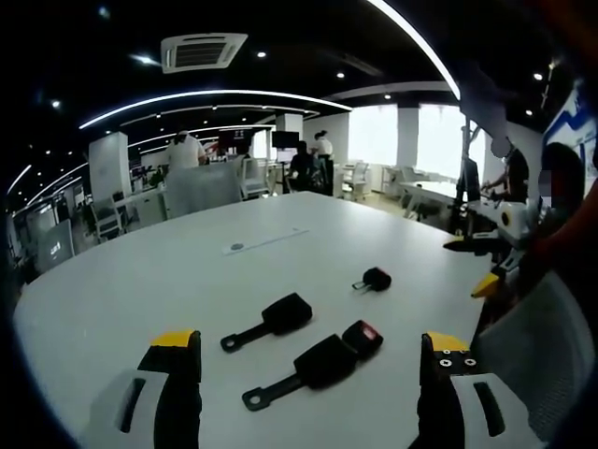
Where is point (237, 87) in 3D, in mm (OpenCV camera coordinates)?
(-1635, -3503, 3291)

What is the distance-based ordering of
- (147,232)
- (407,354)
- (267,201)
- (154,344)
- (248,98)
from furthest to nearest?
1. (248,98)
2. (267,201)
3. (147,232)
4. (407,354)
5. (154,344)

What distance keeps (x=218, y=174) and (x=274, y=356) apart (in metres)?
1.109

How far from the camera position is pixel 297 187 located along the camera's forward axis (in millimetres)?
3208

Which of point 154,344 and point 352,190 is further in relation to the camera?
point 352,190

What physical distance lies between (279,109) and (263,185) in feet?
13.030

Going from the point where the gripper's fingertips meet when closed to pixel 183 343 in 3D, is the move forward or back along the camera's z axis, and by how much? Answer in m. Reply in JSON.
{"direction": "back", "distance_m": 0.040}

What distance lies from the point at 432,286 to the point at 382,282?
0.409ft

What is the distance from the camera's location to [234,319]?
309mm

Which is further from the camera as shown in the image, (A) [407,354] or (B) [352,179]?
(B) [352,179]

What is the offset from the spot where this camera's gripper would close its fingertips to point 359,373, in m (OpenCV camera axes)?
(0.064, 0.120, 0.102)

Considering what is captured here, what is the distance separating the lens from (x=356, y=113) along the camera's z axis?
4445mm

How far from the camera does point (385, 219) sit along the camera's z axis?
78.1 centimetres

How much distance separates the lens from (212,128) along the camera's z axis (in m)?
5.017

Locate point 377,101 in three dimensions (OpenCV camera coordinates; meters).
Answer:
(1.705, -3.471, 3.818)

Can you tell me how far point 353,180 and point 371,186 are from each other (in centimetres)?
81.1

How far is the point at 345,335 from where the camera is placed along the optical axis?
0.858 feet

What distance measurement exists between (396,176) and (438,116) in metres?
1.767

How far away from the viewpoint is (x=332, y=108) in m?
4.958

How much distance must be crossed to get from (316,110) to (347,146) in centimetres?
160.4

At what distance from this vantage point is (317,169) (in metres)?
3.154

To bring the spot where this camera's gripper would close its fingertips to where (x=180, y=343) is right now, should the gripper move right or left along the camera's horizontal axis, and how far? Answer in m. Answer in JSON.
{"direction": "left", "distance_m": 0.069}

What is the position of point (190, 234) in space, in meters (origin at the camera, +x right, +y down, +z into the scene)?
(-0.462, -0.026, 0.667)

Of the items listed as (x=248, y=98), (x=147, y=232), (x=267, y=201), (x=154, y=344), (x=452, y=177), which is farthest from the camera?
(x=248, y=98)

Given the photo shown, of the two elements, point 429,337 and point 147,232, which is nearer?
point 429,337

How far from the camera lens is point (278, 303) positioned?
1.023 ft

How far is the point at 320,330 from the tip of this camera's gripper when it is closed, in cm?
19.6
